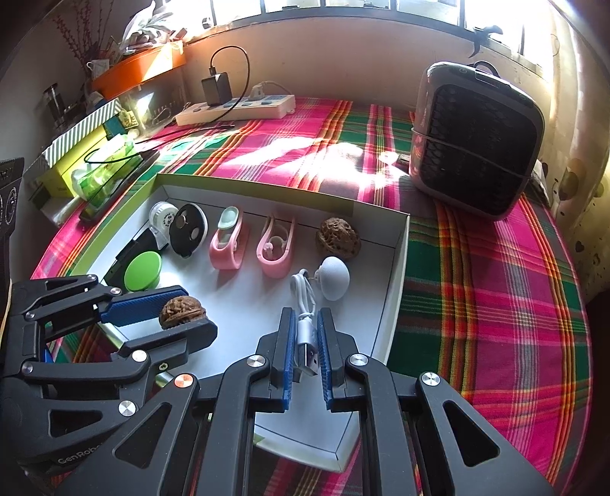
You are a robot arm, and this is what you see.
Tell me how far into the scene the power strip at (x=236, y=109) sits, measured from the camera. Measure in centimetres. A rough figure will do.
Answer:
35 centimetres.
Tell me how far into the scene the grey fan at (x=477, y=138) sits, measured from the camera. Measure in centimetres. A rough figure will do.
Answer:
13 centimetres.
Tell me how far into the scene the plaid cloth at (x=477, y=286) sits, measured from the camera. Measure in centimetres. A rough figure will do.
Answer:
14 centimetres.
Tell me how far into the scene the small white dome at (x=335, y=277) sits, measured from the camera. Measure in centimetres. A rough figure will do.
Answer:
13 centimetres.
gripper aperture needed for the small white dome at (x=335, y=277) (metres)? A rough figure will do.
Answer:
0.02 metres.
